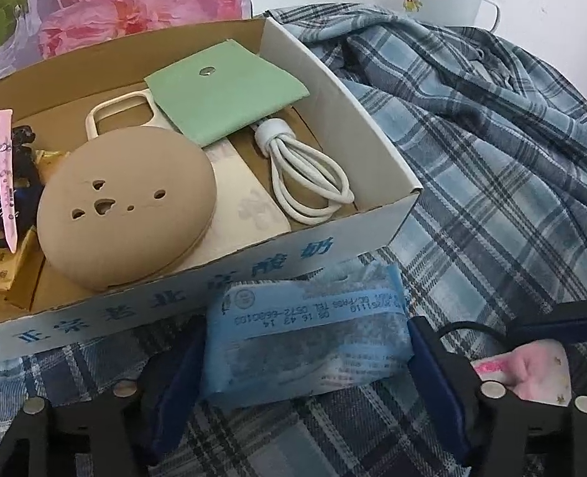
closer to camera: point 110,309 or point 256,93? point 110,309
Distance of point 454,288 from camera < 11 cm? no
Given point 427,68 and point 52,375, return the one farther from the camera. point 427,68
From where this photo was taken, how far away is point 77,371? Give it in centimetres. 11 cm
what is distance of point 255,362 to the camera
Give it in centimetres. 9 cm
